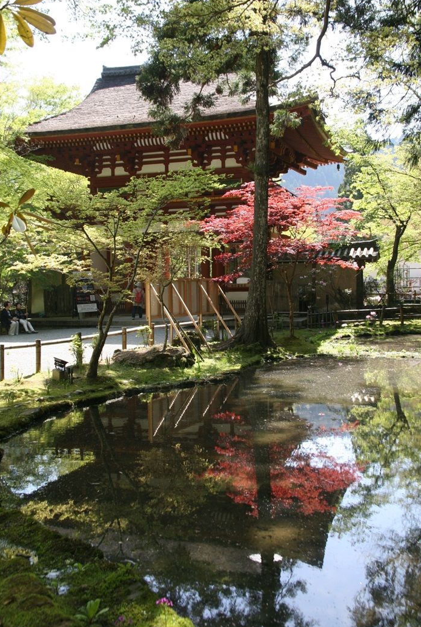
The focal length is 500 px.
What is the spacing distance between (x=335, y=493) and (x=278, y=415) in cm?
254

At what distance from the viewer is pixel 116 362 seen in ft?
32.3

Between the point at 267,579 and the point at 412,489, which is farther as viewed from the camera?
the point at 412,489

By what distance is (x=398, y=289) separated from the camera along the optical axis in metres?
23.4

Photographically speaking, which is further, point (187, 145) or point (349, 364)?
point (187, 145)

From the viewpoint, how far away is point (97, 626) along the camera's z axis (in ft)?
8.10

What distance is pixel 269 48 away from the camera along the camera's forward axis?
1072 centimetres

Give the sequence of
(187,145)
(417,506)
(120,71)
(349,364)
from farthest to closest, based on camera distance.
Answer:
(120,71)
(187,145)
(349,364)
(417,506)

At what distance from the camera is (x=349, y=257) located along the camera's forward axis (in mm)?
17513

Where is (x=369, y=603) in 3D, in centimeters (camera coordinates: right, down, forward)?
(87, 158, 275)

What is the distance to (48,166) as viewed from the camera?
16700 millimetres

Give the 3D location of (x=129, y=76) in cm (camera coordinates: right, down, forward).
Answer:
(-354, -1041, 2195)

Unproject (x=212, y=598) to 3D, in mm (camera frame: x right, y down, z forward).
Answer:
(14, 1560, 2780)

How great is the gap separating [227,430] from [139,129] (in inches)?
464

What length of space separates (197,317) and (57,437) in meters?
8.44

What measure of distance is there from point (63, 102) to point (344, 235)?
14.2 m

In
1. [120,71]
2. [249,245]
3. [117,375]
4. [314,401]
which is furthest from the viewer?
[120,71]

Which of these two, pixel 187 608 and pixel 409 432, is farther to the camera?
pixel 409 432

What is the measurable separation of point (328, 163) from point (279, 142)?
6430mm

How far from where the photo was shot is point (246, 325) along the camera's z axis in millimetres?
11947

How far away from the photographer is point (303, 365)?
10847 mm

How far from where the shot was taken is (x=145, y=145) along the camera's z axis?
16.4 m

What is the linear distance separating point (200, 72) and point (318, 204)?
4.70 metres
